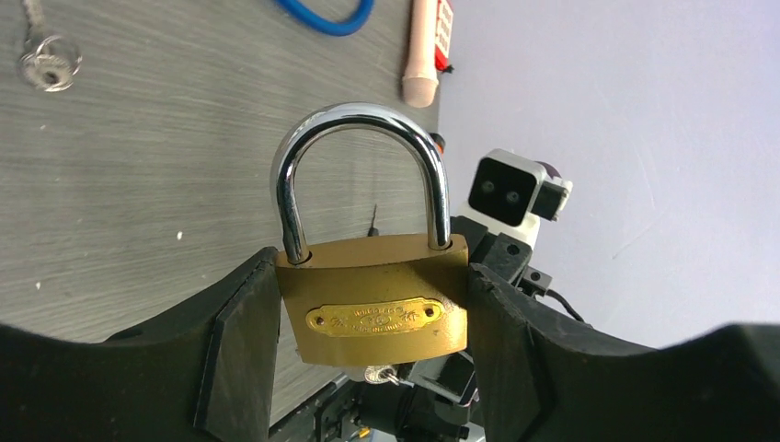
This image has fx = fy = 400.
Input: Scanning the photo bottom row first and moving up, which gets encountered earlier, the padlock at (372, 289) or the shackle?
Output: The padlock
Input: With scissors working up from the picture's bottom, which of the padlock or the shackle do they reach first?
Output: The padlock
